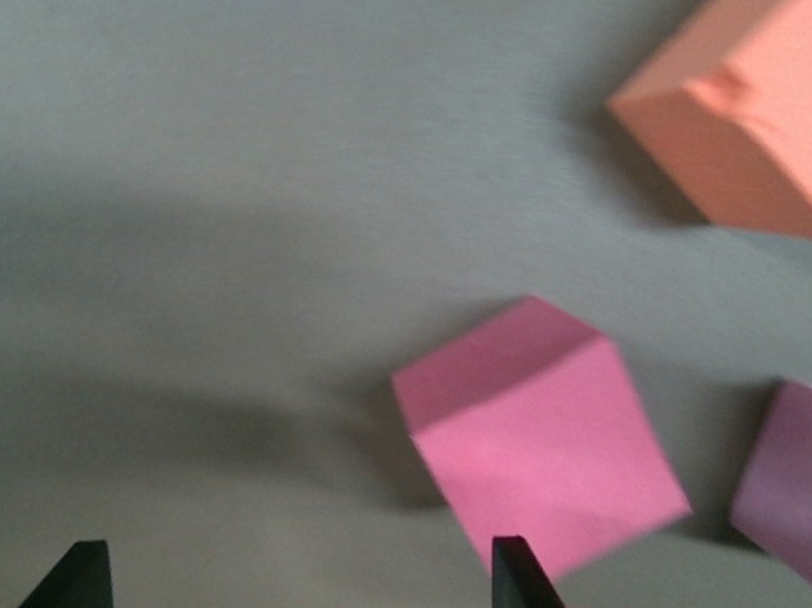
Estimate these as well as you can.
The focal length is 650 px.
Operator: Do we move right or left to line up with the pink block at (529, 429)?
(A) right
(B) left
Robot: A
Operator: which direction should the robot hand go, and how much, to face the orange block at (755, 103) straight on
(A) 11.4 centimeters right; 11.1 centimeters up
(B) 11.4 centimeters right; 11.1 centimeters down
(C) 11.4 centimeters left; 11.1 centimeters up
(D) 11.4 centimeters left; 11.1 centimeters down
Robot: A
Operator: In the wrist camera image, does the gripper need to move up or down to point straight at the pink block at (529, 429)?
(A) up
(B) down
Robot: A
